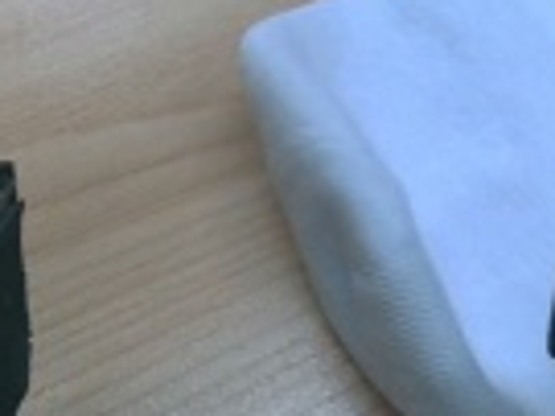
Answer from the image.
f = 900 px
> Which is further off, the spot at x=536, y=397 or the spot at x=306, y=100?
The spot at x=306, y=100
> How far into the scene is the spot at x=187, y=302, counting from the camera?
133mm
> How much distance separates the camera from the spot at x=540, y=35?
163mm
> Checking: how far is the spot at x=552, y=2 from my camera right now?
167mm
> Tell me the distance between the camera and the spot at x=355, y=356.
128mm
> Measure how far the spot at x=355, y=356 and the spot at x=306, y=100 are from each other.
43mm
> Can you tell if the spot at x=347, y=364 is more than 100mm away from the camera? Return a boolean.
True
> Find the distance between the spot at x=347, y=364 and the spot at x=540, y=35.
73mm
